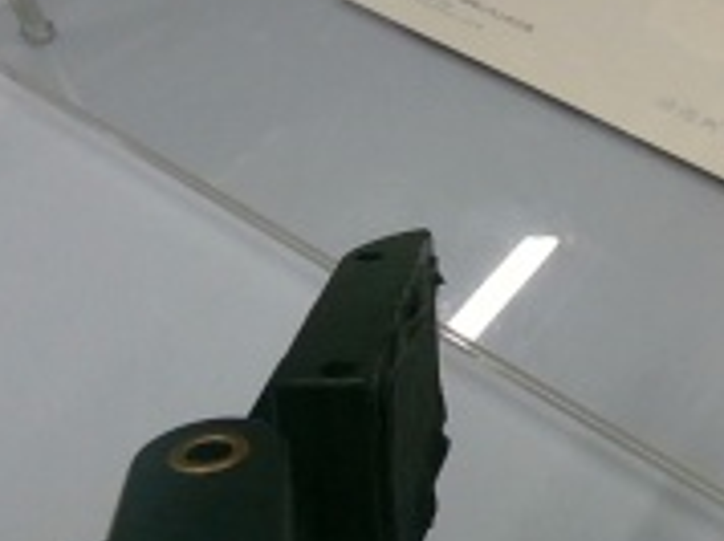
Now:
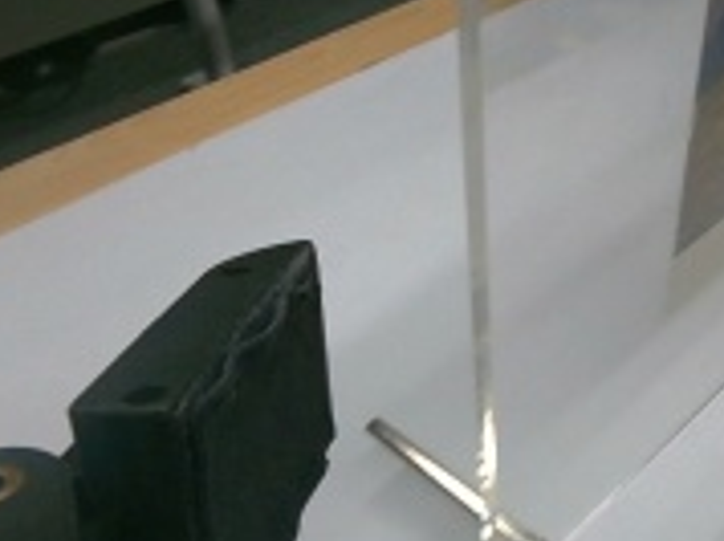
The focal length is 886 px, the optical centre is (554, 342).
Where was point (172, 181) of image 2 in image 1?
out of view
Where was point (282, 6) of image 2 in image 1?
out of view
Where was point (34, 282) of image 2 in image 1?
out of view
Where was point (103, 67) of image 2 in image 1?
out of view
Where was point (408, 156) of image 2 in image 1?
out of view
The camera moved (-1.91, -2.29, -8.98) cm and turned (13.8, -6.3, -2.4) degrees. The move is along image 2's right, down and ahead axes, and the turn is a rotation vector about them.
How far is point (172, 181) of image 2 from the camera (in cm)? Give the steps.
Match in image 1: out of view, so can't triangulate
Estimated depth ~ 42.8 cm
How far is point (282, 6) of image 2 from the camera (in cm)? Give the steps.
Match in image 1: out of view, so can't triangulate
Estimated depth ~ 237.2 cm
